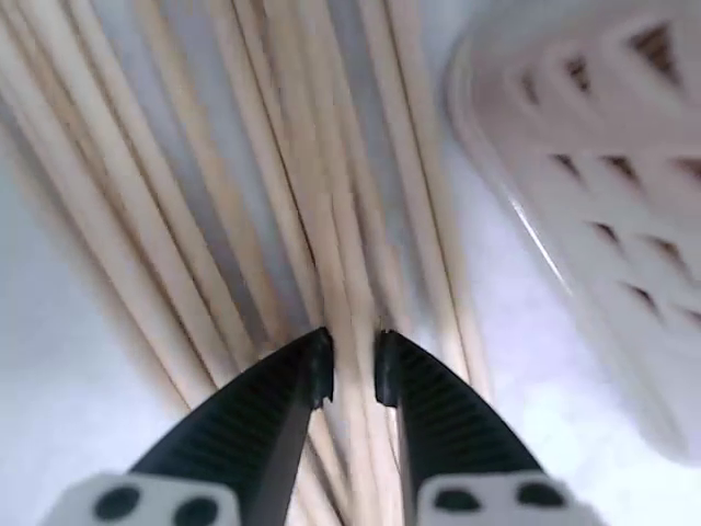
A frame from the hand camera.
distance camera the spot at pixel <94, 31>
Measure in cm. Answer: 10.5 centimetres
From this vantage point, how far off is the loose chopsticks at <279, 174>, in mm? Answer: 118 millimetres
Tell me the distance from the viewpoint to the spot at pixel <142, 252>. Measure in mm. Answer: 119 millimetres
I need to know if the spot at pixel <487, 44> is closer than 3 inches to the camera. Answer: Nope
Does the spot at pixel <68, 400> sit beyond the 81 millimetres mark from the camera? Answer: Yep
